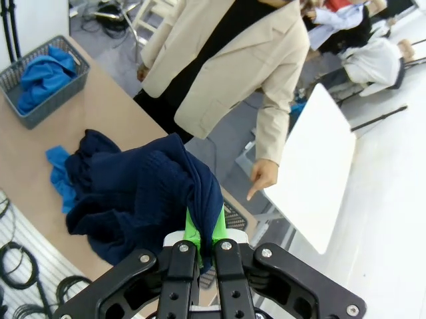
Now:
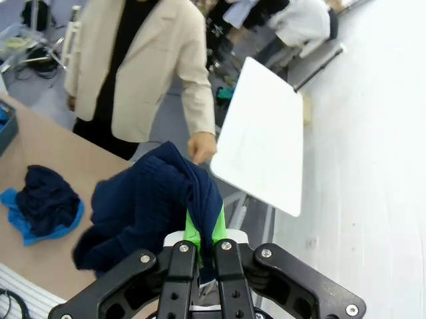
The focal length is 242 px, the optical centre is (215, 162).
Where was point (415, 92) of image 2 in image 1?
out of view
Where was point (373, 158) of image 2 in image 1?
[402, 218]
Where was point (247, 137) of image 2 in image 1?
[301, 164]
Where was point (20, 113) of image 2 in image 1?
[90, 70]
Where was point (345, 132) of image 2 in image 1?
[383, 184]
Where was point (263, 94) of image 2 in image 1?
[324, 125]
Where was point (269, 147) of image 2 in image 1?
[316, 180]
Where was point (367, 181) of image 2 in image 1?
[390, 238]
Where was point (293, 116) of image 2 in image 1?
[343, 155]
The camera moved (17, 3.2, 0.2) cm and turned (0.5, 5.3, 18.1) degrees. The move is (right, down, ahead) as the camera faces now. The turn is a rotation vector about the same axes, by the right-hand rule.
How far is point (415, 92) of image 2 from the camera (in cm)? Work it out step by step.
Same point in image 1: out of view, so can't triangulate
Depth by eye ≈ 129.0 cm
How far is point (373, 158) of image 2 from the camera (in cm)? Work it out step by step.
Same point in image 1: (402, 218)
Lens distortion: too large to triangulate
Depth by eye ≈ 147.7 cm
